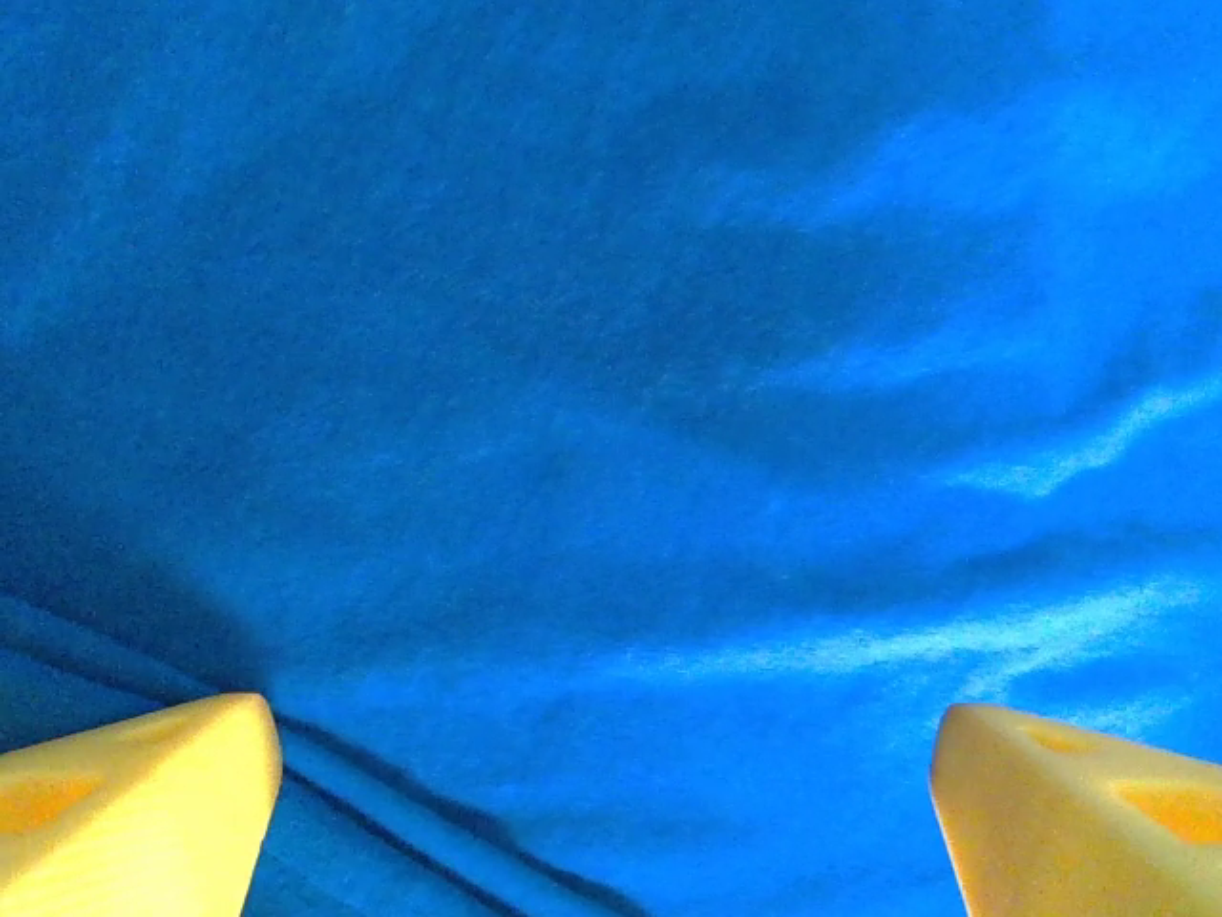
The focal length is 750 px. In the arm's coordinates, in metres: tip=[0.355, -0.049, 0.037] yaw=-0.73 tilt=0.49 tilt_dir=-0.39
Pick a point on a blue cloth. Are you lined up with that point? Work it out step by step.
Blue cloth: pixel (621, 405)
Where the gripper would land: (543, 661)
Gap right in the picture ≈ 0.012 m
Gap up in the picture ≈ 0.038 m
Picture right, in the arm's axes = (cos(yaw), sin(yaw)) = (cos(-0.73), sin(-0.73)) = (0.745, -0.667)
Picture up, in the arm's axes = (-sin(yaw), cos(yaw)) = (0.667, 0.745)
Move = gap right × picture right + gap up × picture up = 0.012 × (0.745, -0.667) + 0.038 × (0.667, 0.745) = (0.034, 0.020) m
New position = tip + move = (0.355, -0.049) + (0.034, 0.020) = (0.389, -0.029) m
Distance to move = √(0.034² + 0.020²) = 0.039 m
Lined up (within 0.02 m)? 0.039 ≥ 0.02, so no
